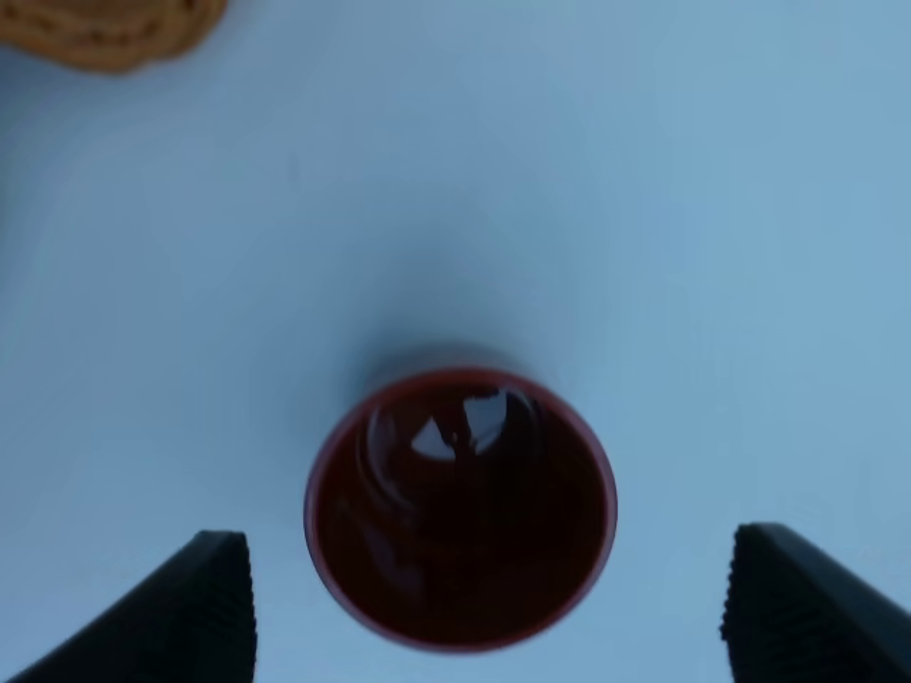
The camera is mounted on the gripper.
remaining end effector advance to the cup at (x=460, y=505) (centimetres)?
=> ~15.0 centimetres
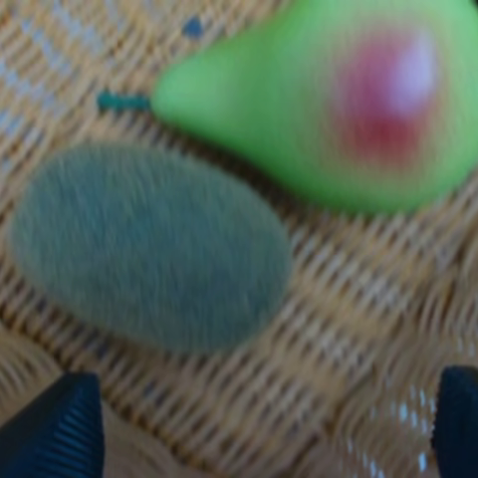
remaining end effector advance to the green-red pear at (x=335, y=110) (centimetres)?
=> ~5.0 centimetres
